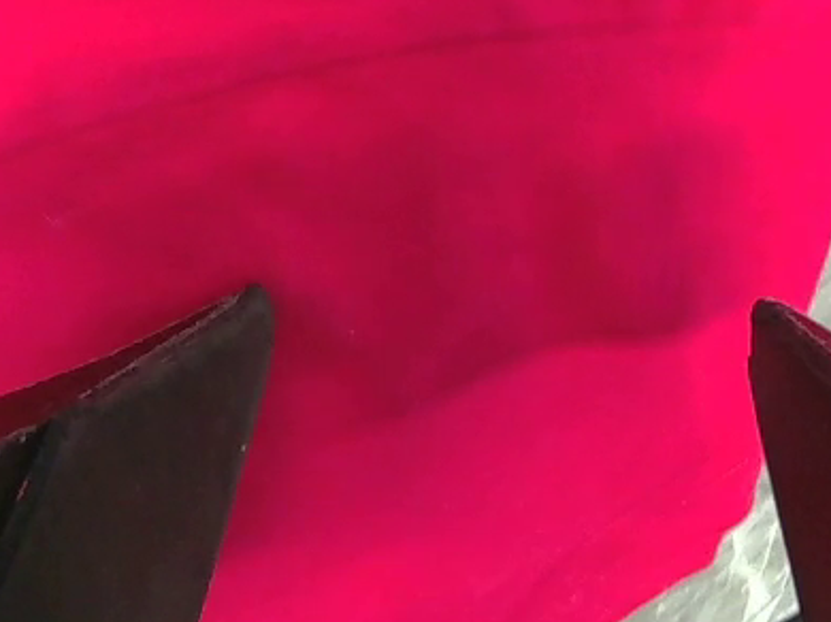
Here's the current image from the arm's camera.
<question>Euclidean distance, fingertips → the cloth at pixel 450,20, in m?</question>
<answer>~0.055 meters</answer>
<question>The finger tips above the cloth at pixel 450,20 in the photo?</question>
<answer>no</answer>
